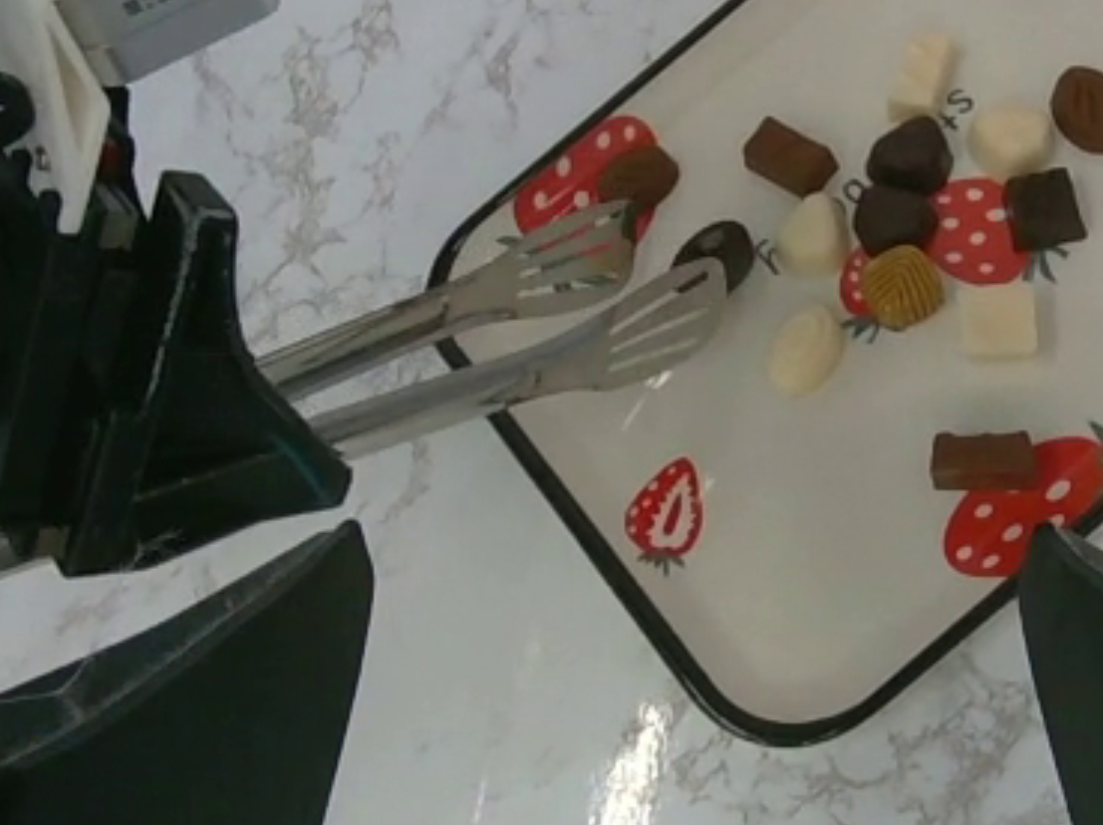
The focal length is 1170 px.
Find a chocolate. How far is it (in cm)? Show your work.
Position in the image: (778, 153)
Endpoints: (752, 138), (827, 181)
Span in the image = √((827 - 752)² + (181 - 138)²) = 86 px
True span ≈ 3.6 cm
Distance = focal length × true span / span in the image = 1170 × 3.6 / 86 = 49.0 cm
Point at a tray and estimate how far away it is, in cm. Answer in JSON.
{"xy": [805, 575], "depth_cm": 42.4}
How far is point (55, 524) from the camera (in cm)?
27.2
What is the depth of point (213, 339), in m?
0.27
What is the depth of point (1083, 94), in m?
0.44
